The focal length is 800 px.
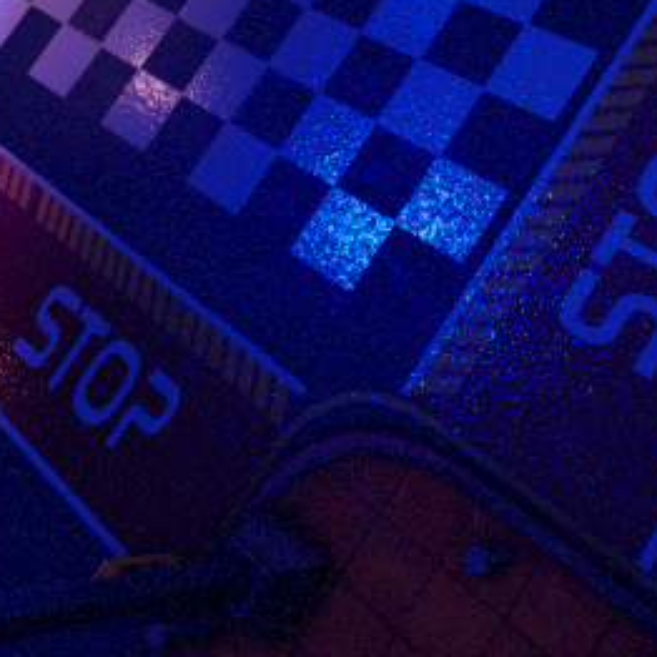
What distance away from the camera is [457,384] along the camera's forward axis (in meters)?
8.27

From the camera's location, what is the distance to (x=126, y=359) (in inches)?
388

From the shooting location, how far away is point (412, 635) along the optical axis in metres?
7.87

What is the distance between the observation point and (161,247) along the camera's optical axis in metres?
9.99

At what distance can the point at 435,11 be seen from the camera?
9120 mm

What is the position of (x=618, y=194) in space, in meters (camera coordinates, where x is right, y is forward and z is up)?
(2.92, 7.97, 1.39)

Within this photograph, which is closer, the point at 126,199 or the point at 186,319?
the point at 186,319

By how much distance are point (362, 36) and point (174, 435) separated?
17.1 ft

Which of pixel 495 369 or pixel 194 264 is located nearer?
pixel 495 369

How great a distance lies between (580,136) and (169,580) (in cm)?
571

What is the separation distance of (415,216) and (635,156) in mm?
2367

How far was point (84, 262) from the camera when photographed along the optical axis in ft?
34.2

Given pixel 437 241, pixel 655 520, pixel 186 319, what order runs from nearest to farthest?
pixel 655 520 → pixel 437 241 → pixel 186 319

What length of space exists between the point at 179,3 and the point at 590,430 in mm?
7699

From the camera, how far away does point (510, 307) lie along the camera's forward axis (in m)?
8.20

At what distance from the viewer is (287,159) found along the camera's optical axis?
9.53 m

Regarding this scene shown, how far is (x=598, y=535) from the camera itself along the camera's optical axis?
298 inches

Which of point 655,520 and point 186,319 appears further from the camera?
point 186,319

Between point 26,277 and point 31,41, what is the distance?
381cm

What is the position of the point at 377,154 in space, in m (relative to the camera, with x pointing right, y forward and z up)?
(0.57, 9.08, 2.05)

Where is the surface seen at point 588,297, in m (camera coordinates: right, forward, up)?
(2.54, 7.93, 0.36)

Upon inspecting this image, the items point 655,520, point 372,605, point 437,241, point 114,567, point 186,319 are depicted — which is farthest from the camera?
point 186,319

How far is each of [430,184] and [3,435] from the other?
6.08 m
